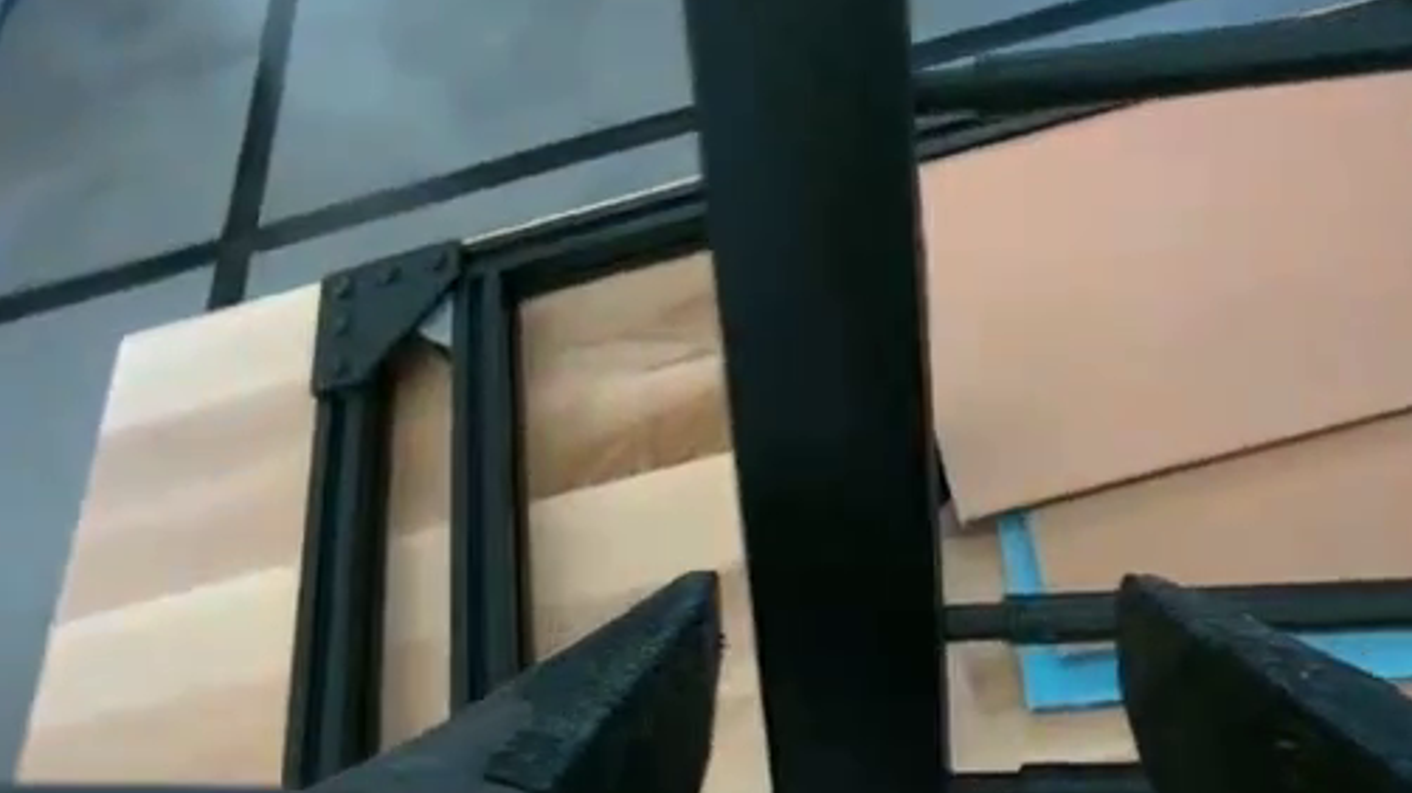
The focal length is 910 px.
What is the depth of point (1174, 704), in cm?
7.7
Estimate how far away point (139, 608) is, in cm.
33.7
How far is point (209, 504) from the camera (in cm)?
35.3
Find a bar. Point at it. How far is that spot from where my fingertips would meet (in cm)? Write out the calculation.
Where the fingertips would meet: at (891, 609), depth ≈ 11.0 cm
Bar: at (794, 1), depth ≈ 8.1 cm
Forward = object depth − fingertip depth = 8.1 − 11.0 = -2.9 cm
Right of the fingertips ≈ -1.1 cm
Down from the fingertips ≈ -5.9 cm
Distance = √(forward² + right² + down²) = √((-2.9)² + (-1.1)² + (-5.9)²) = 6.7 cm
